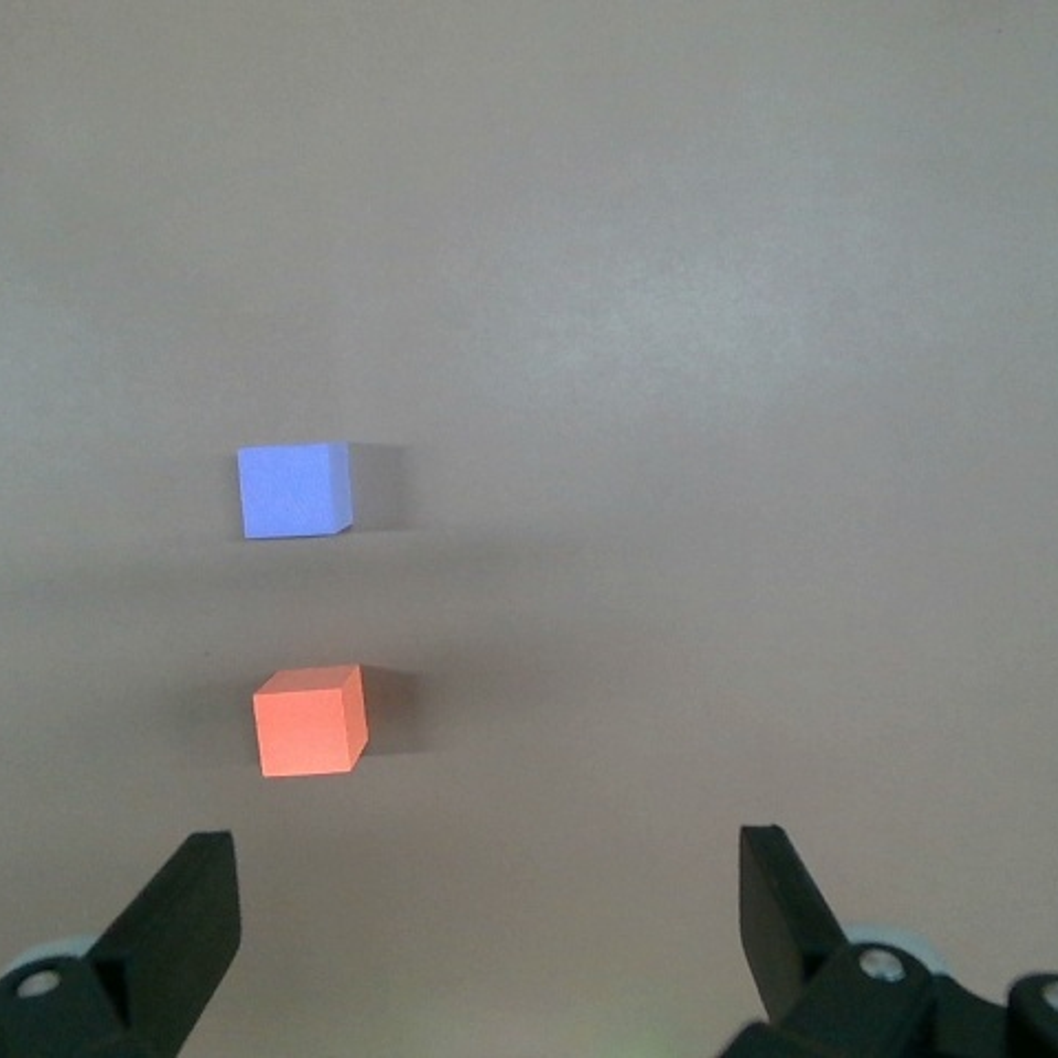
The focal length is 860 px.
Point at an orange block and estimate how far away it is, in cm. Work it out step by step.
Location: (309, 719)
Edges: (306, 667), (317, 775)
Apparent size = √((317 - 306)² + (775 - 667)²) = 109 px
True size ≈ 7.7 cm
Distance from the camera = focal length · true size / apparent size = 860 · 7.7 / 109 = 60.8 cm
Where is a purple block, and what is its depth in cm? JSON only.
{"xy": [296, 488], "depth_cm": 56.0}
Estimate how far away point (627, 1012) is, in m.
0.677
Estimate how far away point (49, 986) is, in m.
0.102
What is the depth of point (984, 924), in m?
0.663
